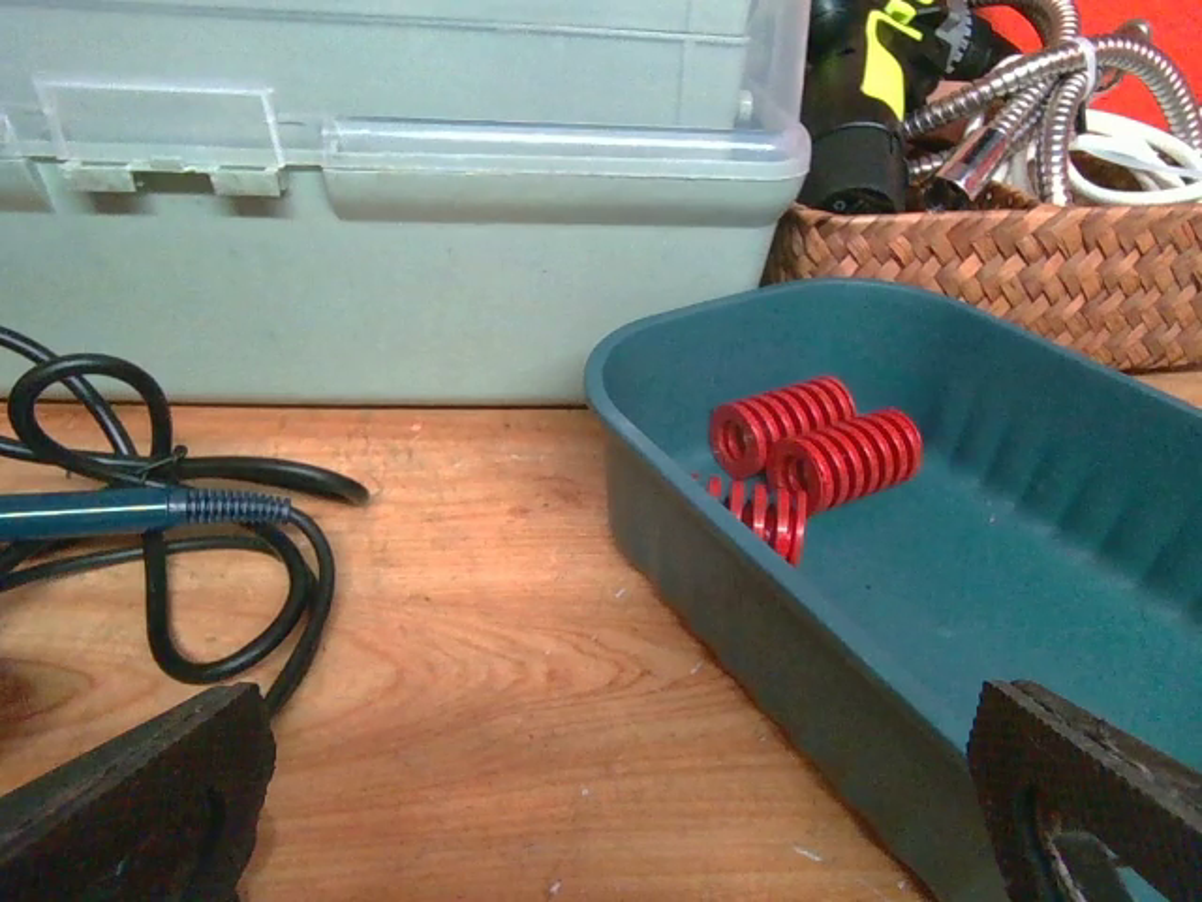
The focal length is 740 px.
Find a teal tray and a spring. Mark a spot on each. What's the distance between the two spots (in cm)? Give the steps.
Teal tray: at (1037, 555), depth ≈ 25.6 cm
Spring: at (744, 427), depth ≈ 27.6 cm
Offset in the image plane ≈ 11.0 cm
Depth offset = 27.6 - 25.6 = 2.0 cm
Distance = sqrt(offset in the image plane^2 + depth offset^2) = sqrt(11.0^2 + 2.0^2) = 11.2 cm
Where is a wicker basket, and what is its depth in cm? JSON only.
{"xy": [1103, 280], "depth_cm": 32.6}
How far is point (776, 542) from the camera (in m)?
0.234
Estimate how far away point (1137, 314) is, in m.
0.338
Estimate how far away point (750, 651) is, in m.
0.190
